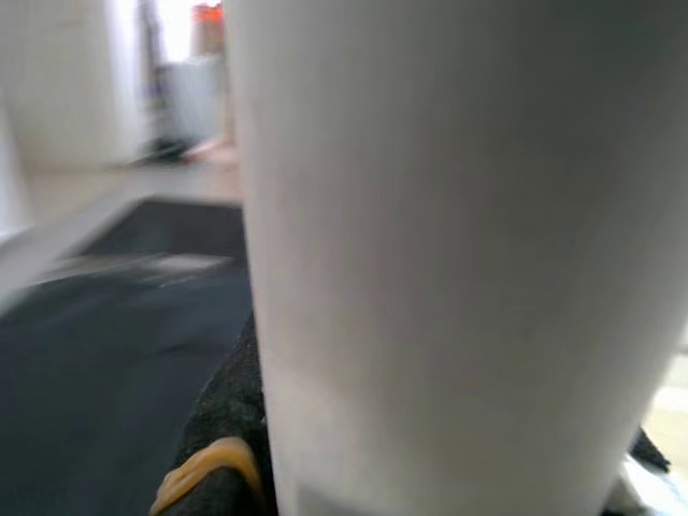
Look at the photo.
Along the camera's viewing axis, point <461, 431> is 6 cm out.
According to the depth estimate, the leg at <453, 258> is 5 cm from the camera.
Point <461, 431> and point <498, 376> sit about 1 cm from each other.
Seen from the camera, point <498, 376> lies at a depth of 5 cm.
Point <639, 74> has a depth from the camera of 4 cm.
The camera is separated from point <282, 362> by 6 cm.
